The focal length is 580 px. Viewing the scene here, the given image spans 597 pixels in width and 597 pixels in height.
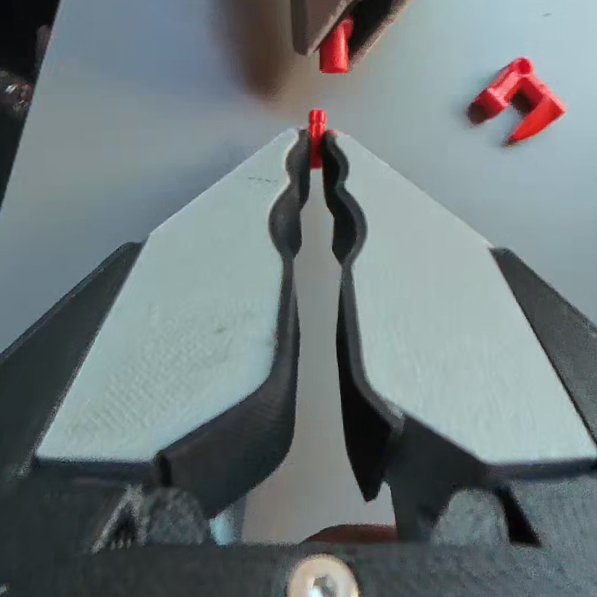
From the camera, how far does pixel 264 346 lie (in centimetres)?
8.0

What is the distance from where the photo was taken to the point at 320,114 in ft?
0.47

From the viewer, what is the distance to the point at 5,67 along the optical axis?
8.44 inches

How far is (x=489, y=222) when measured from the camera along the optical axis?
17.4 cm

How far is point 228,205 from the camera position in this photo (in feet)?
0.34

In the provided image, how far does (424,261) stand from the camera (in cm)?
9.2
